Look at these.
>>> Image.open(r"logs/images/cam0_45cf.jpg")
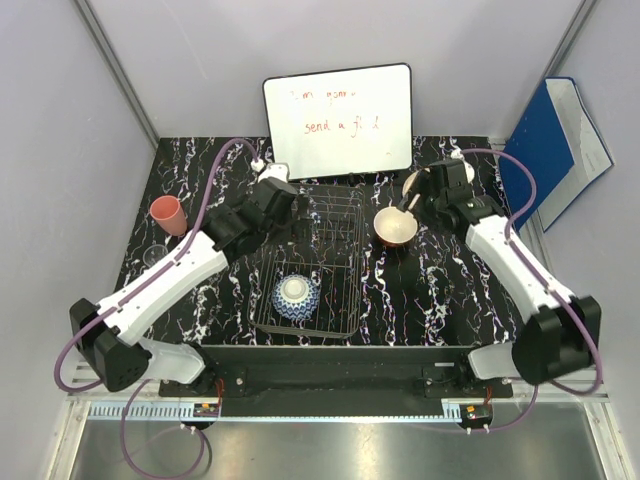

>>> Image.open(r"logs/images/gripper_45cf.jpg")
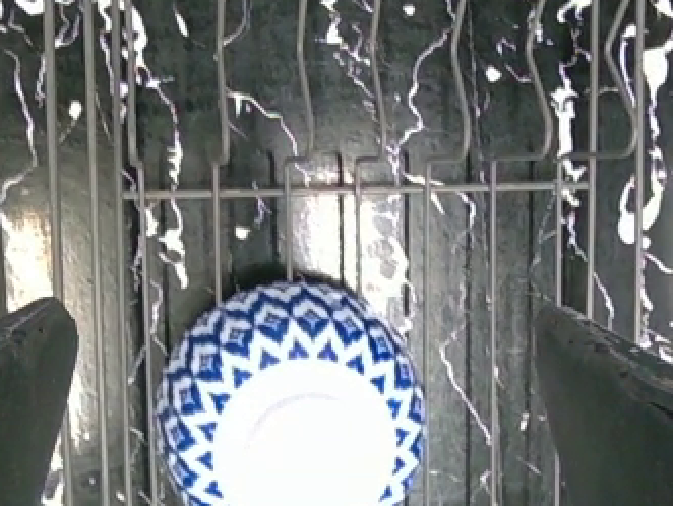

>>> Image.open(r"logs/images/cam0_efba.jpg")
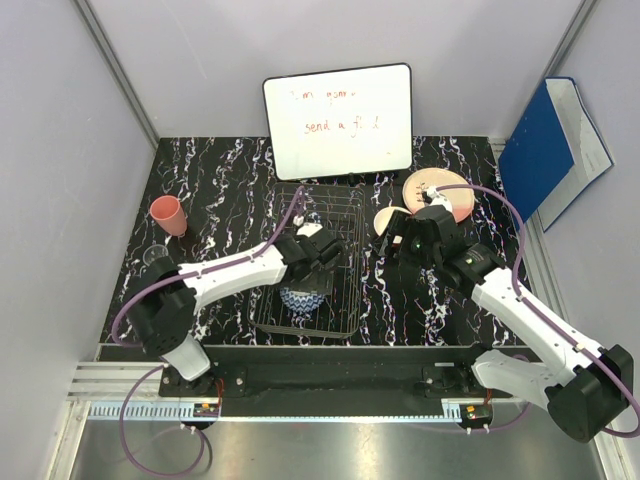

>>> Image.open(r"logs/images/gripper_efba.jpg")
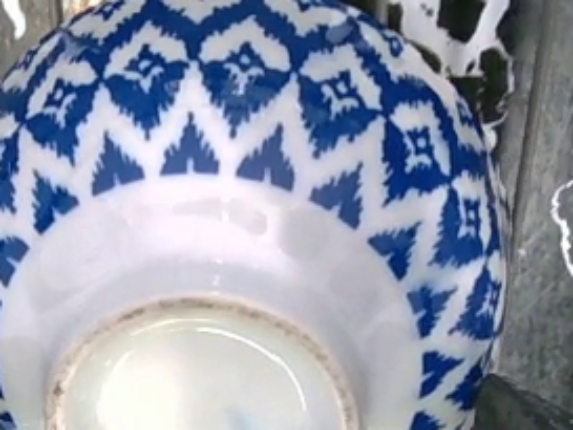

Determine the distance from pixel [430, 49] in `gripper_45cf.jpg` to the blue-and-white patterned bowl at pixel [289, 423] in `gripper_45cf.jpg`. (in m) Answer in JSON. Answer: {"answer_m": 0.180}
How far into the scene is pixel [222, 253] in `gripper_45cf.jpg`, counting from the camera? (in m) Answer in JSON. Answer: {"answer_m": 0.357}
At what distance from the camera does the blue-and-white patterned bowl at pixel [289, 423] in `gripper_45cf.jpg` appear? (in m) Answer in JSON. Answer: {"answer_m": 0.289}
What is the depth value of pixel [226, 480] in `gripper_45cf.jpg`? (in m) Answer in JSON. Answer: {"answer_m": 0.294}
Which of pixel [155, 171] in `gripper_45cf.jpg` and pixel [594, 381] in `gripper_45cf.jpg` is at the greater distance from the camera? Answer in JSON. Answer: {"answer": "pixel [155, 171] in `gripper_45cf.jpg`"}
